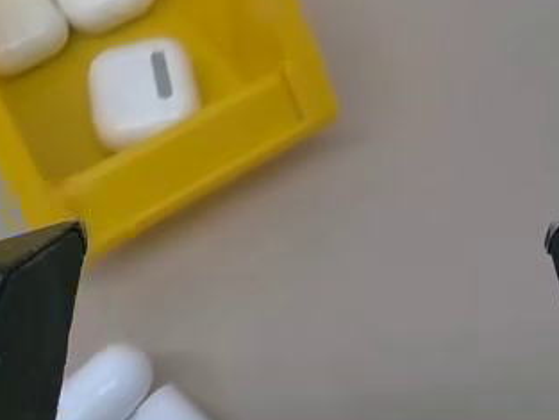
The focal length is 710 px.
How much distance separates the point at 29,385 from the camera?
0.077m

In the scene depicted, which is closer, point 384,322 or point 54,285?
point 54,285

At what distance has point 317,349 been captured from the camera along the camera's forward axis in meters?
0.235

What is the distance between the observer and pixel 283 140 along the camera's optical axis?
246 millimetres

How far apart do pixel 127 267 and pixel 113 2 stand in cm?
11.3

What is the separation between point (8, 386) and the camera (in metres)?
0.071

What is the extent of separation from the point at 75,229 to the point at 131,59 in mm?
181

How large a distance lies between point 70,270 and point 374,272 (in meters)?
0.166

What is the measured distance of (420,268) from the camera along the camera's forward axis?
24.9 centimetres

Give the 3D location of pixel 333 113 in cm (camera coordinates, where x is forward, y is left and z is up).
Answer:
(25.3, -1.9, 3.4)

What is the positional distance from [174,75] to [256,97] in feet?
0.132

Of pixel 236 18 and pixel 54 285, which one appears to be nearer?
pixel 54 285

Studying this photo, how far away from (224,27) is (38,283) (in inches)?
7.94

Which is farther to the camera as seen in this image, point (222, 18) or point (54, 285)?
point (222, 18)

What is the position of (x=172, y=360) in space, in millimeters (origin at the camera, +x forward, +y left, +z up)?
(235, 36, -50)

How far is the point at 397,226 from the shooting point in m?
0.258

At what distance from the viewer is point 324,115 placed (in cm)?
25.1

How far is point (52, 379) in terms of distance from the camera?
0.085 metres

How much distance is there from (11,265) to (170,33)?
0.233 meters

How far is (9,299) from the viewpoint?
0.073m

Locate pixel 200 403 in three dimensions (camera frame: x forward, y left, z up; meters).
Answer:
(0.228, 0.025, -0.063)
